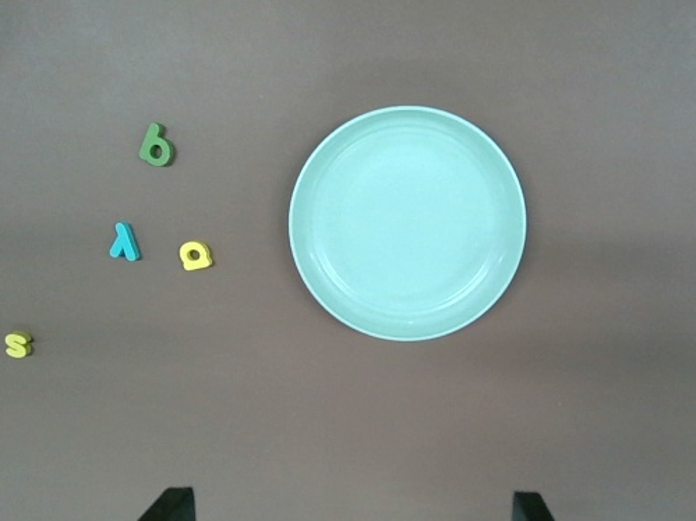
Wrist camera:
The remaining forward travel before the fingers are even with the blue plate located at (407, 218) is 12.6 inches.
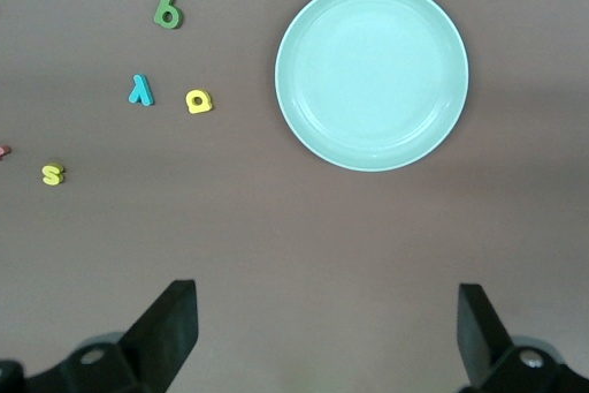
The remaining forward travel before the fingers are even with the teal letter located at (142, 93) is 13.1 inches.
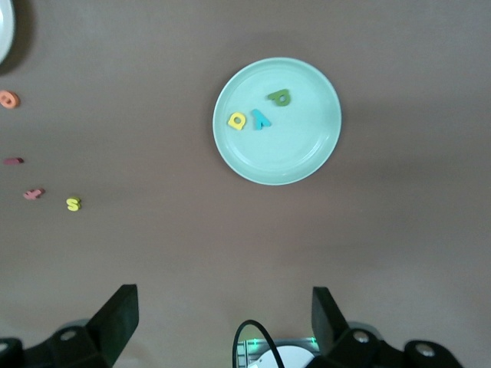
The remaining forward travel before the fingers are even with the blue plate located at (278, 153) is 13.6 inches.
